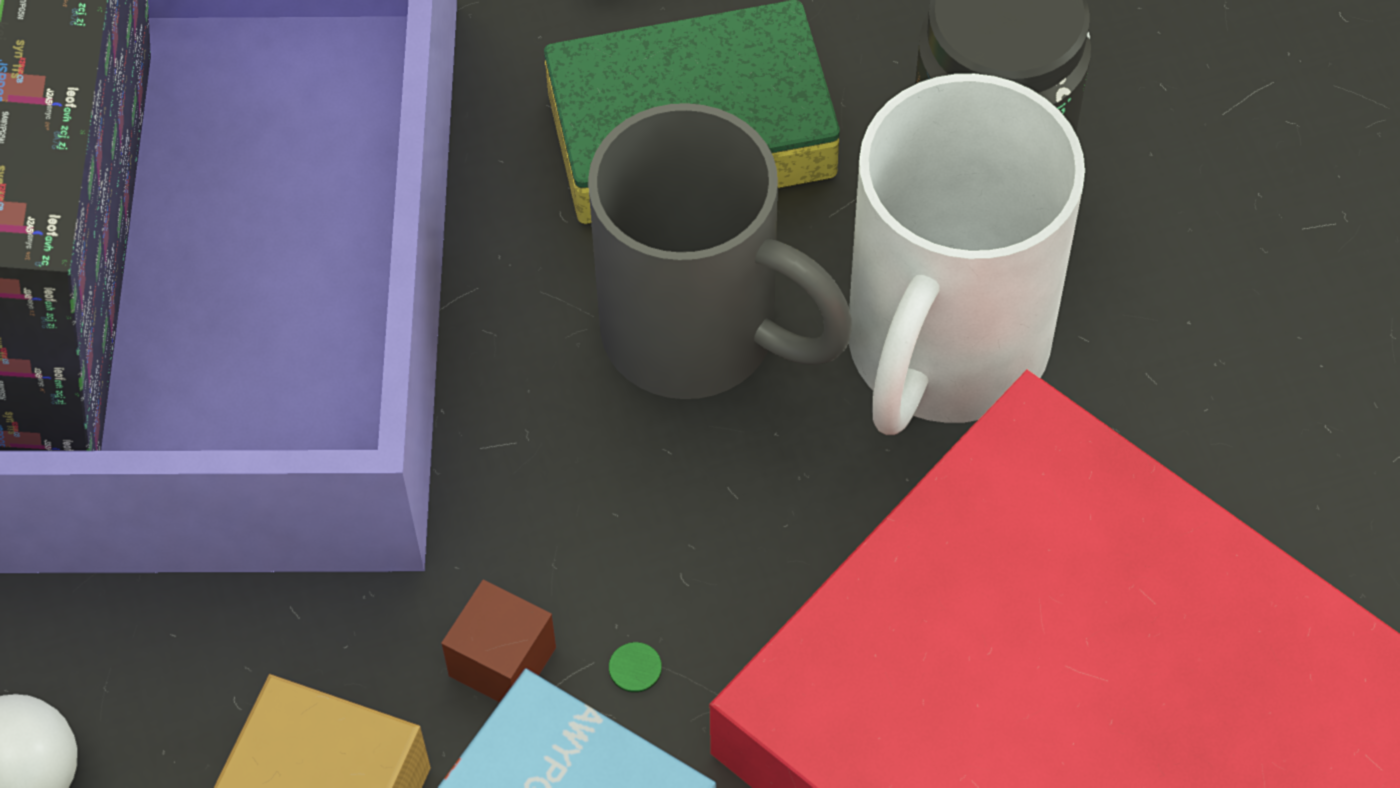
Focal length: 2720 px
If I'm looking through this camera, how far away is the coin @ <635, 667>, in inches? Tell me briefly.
Measured from the camera, the coin @ <635, 667> is 38.0 inches away.
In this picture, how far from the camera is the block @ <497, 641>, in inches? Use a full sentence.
The z-distance from the camera to the block @ <497, 641> is 37.1 inches.
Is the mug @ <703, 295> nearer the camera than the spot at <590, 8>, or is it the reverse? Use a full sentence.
In the comparison between the mug @ <703, 295> and the spot at <590, 8>, the closer to the camera is the mug @ <703, 295>.
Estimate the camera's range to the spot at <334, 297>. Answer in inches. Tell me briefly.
The spot at <334, 297> is at a depth of 41.1 inches.
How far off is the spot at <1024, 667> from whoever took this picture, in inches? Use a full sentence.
The spot at <1024, 667> lies at roughly 36.2 inches from the camera.
